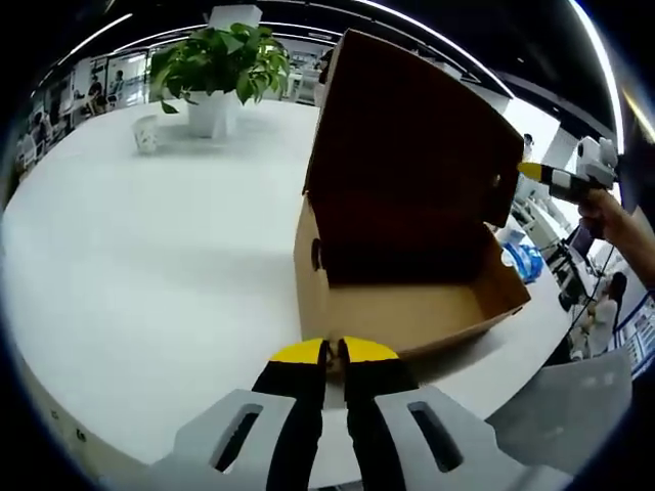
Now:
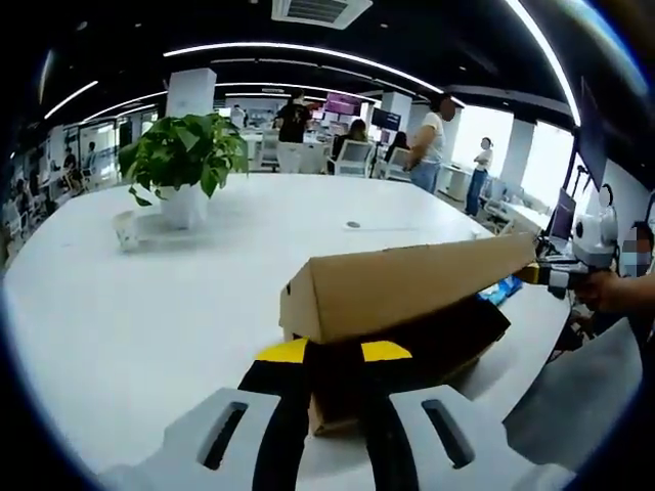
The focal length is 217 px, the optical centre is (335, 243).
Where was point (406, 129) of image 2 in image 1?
hidden
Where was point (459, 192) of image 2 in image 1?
hidden
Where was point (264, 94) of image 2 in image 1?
[310, 38]
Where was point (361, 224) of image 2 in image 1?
hidden
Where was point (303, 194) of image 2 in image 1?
hidden
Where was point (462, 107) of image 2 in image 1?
[510, 98]
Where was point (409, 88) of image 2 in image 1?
[461, 64]
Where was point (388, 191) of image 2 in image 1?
hidden
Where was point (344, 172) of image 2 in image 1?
hidden
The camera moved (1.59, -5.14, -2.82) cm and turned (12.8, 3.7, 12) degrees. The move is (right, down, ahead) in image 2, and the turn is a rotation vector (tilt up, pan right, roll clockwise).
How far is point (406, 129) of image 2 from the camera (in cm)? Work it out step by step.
In image 1: hidden, so can't triangulate
Depth ≈ 607.3 cm
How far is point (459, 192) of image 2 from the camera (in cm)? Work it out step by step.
In image 1: hidden, so can't triangulate
Depth ≈ 414.4 cm
